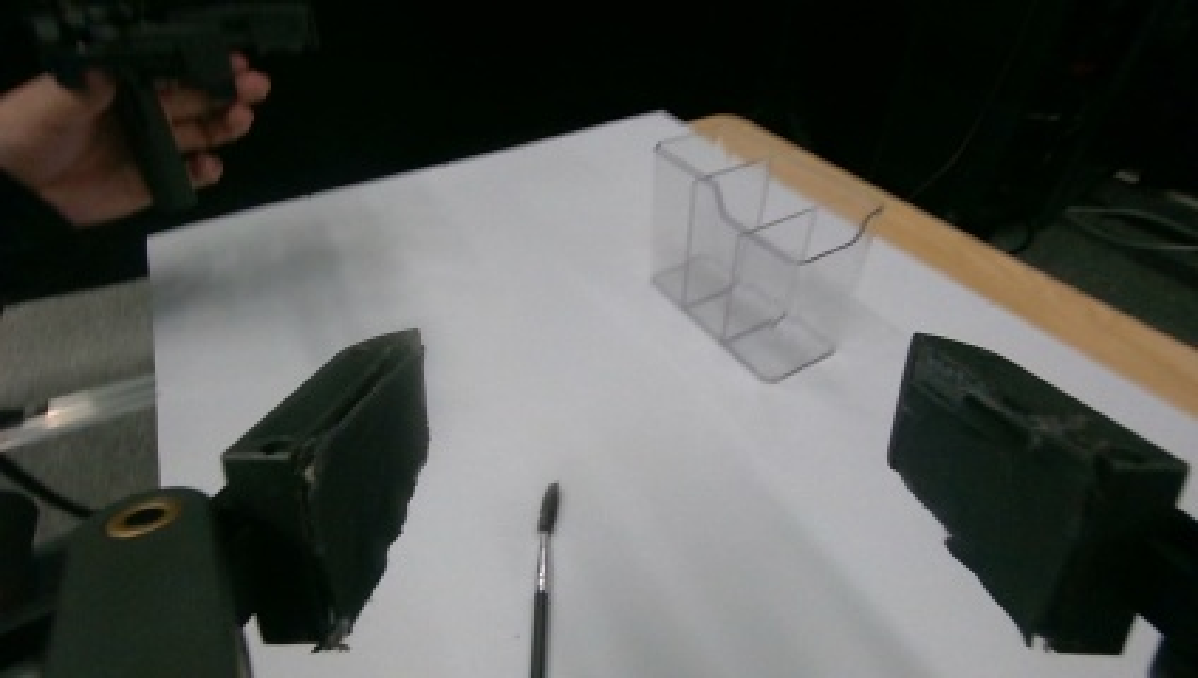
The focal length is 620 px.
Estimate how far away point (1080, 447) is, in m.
0.063
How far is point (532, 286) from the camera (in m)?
0.436
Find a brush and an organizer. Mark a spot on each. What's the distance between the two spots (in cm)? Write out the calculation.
Brush: at (541, 589), depth ≈ 26.7 cm
Organizer: at (750, 255), depth ≈ 33.2 cm
Difference in the image plane ≈ 18.7 cm
Depth difference = 33.2 − 26.7 = 6.5 cm
Straight-line distance = √(difference in the image plane² + depth difference²) = √(18.7² + 6.5²) = 19.8 cm
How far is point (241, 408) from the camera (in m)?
0.354
